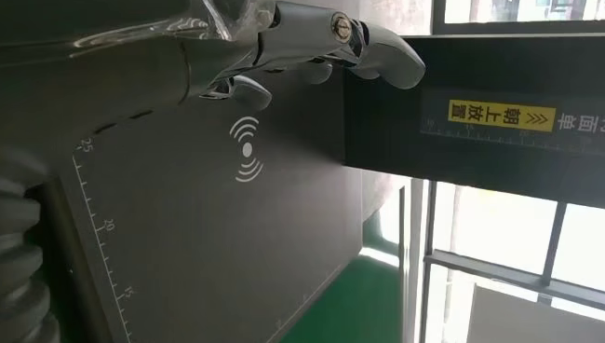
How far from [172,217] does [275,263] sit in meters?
0.142

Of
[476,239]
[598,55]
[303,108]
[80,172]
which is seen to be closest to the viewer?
[80,172]

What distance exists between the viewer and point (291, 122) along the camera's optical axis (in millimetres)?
367

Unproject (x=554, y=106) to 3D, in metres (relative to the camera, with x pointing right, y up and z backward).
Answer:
(0.206, 0.053, -0.321)

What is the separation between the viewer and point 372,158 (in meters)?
0.437

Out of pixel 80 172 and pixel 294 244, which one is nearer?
pixel 80 172

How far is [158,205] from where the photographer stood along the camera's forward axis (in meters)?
0.255

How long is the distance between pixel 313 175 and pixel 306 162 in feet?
0.064

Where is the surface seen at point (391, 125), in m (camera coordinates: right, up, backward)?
(0.092, 0.047, -0.412)

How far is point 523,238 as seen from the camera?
8.868ft

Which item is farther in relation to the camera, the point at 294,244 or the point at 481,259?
the point at 481,259

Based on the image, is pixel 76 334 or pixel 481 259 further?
pixel 481 259

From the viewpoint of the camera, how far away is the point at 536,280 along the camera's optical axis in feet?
8.837

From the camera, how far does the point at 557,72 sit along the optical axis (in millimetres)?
313

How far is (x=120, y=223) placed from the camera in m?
0.234

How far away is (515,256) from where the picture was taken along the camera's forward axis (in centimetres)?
277.9

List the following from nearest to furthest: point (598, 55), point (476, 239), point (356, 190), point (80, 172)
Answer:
point (80, 172), point (598, 55), point (356, 190), point (476, 239)

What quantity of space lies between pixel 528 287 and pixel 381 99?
2860mm

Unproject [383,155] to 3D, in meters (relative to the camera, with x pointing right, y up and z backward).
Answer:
(0.086, 0.017, -0.428)

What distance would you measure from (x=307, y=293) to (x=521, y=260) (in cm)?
282.3

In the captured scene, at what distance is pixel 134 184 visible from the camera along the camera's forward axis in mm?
237

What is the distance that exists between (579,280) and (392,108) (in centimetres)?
286.8

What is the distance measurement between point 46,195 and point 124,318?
9.0 centimetres
